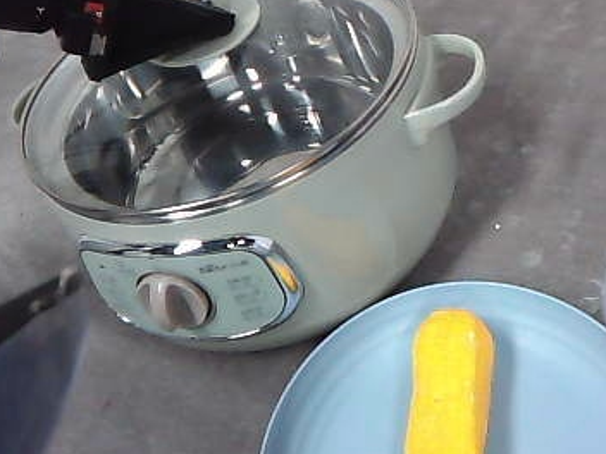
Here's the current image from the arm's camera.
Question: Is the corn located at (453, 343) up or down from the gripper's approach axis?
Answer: For pointing at the corn located at (453, 343), the required vertical shift in the end effector's frame is down.

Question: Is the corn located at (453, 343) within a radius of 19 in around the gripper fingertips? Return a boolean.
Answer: True

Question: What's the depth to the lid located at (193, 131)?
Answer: The lid located at (193, 131) sits about 22.0 in away.

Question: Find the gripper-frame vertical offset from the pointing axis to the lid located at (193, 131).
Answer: The TCP, moving up or down in the gripper's own frame to center on the lid located at (193, 131), needs to go 4.8 in down.

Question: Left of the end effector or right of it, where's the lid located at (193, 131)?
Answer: Left, as far as I can tell.

